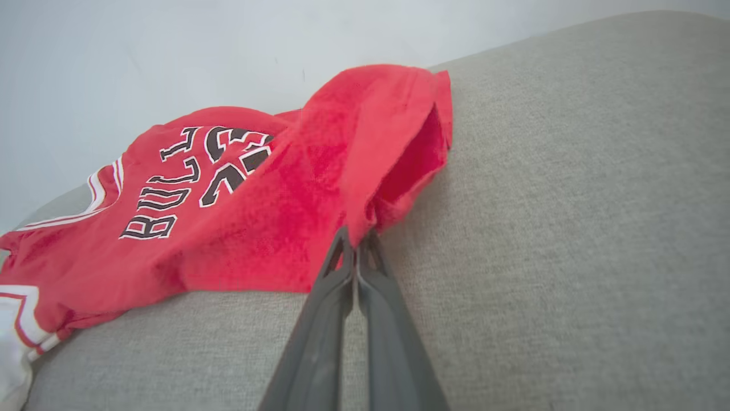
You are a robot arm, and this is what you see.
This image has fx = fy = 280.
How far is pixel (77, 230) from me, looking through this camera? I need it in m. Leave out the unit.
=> 0.266
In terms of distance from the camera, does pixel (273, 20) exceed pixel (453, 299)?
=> Yes.
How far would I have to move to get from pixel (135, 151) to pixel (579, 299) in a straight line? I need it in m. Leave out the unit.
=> 0.414
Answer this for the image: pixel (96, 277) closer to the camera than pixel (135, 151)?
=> Yes.
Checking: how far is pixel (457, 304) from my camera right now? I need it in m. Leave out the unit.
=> 0.121
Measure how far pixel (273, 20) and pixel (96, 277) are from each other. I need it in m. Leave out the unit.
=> 0.431
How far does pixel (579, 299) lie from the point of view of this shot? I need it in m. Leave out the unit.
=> 0.109
